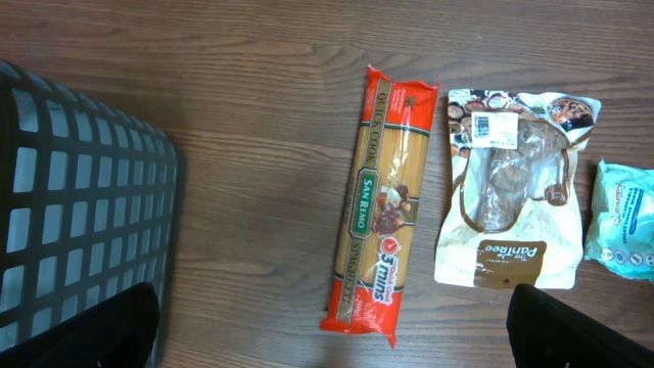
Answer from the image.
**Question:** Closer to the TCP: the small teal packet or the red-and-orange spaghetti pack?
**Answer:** red-and-orange spaghetti pack

